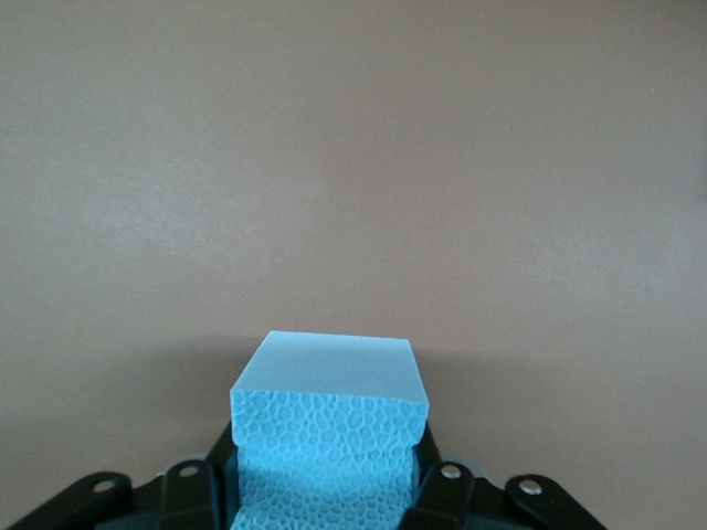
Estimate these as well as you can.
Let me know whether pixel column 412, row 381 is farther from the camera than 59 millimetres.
Yes.

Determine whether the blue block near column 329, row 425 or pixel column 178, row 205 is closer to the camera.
The blue block near column 329, row 425.

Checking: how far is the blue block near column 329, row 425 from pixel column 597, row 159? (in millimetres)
240 millimetres.

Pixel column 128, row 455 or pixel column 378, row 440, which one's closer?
Pixel column 378, row 440.

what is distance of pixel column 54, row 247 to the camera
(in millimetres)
200 millimetres.

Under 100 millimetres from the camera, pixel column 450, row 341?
No.

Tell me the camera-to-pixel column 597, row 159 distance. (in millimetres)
265 millimetres.

